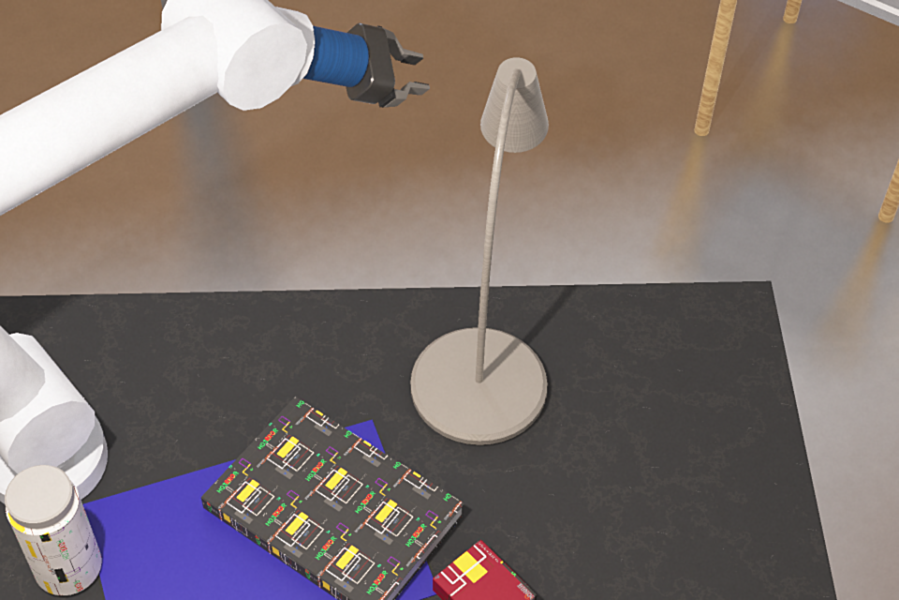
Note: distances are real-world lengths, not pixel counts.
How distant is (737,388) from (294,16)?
64.7 cm

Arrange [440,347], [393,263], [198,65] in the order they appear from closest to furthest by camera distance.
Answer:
1. [198,65]
2. [440,347]
3. [393,263]

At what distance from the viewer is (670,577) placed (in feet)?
5.11

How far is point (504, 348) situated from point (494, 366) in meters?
0.03

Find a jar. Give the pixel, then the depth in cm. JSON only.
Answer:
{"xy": [52, 530], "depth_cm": 142.8}

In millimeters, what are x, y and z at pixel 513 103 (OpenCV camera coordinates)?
(67, -204, 1560)

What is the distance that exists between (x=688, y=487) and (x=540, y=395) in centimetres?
19.0

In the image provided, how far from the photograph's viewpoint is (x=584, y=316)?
1759 mm

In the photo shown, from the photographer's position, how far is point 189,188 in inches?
108.77

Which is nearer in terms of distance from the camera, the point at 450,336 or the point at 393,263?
the point at 450,336

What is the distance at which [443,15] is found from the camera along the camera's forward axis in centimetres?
305.4

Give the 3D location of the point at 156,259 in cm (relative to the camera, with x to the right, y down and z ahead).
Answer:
(-51.9, -7.2, 266.2)

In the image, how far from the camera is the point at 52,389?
1.50 m

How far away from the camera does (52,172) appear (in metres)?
1.33

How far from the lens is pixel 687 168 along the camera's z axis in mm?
2808

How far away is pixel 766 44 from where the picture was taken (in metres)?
3.01

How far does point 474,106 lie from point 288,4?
1.551ft

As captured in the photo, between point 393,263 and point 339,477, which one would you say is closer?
point 339,477
